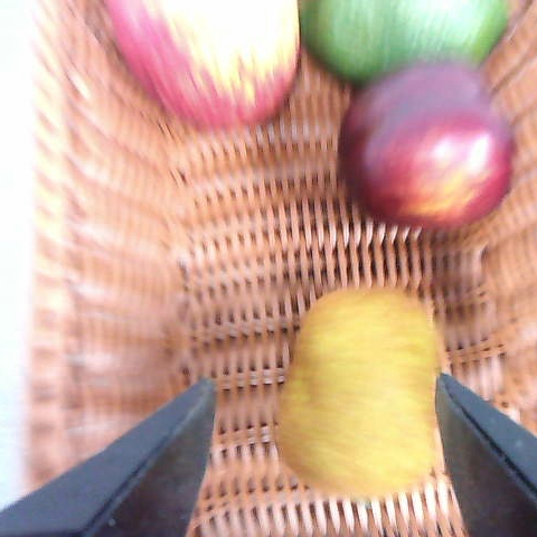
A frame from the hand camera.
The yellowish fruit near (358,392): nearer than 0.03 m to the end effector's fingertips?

No.

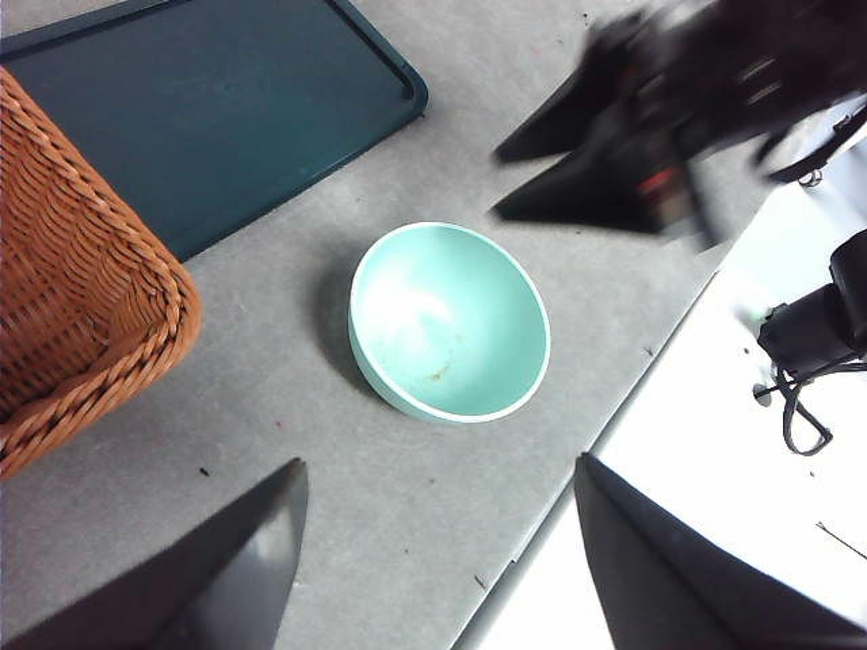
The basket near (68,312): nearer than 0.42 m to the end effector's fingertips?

Yes.

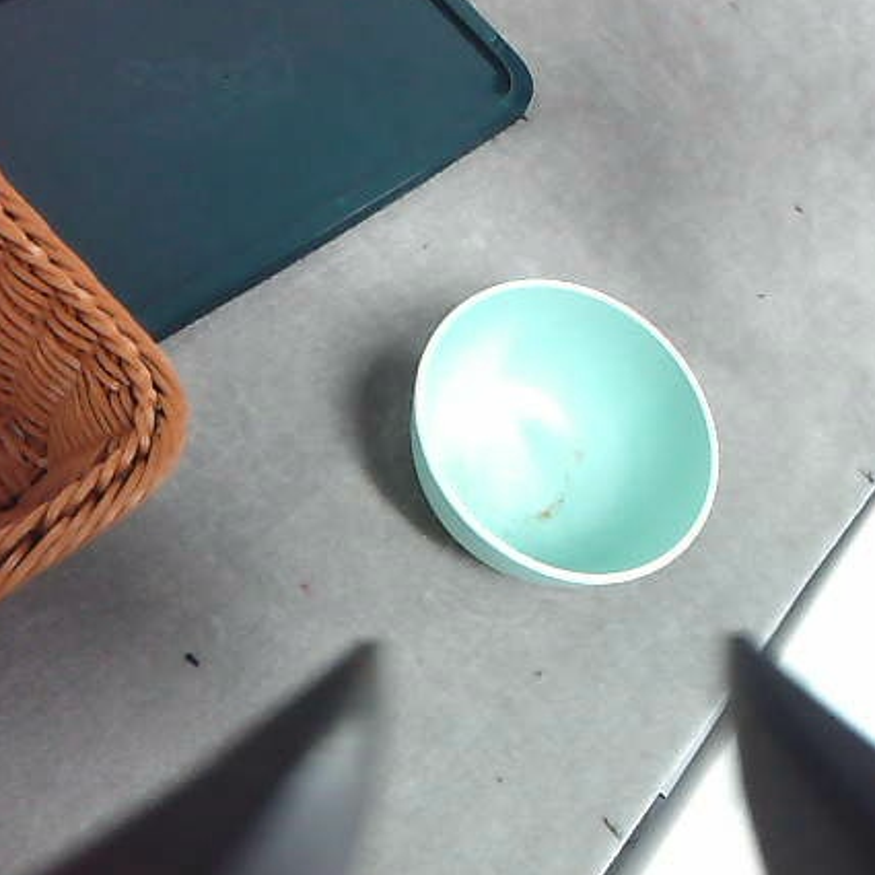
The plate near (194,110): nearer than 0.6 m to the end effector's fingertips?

Yes.

